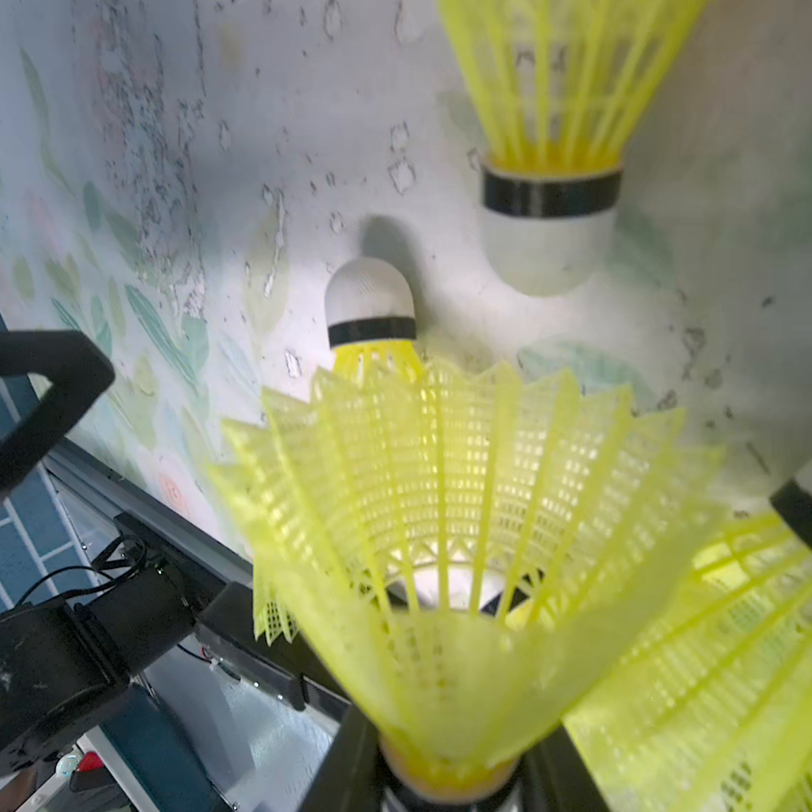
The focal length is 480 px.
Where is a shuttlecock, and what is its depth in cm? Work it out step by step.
Pixel: (368, 298)
Edges: (327, 327), (414, 314)
Apparent span = √((414 − 327)² + (327 − 314)²) = 88 px
Real span ≈ 2.5 cm
Depth = focal length × real span ÷ apparent span = 480 × 2.5 ÷ 88 = 13.6 cm
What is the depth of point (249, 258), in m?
0.191
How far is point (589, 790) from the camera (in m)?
0.066
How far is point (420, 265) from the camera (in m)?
0.144
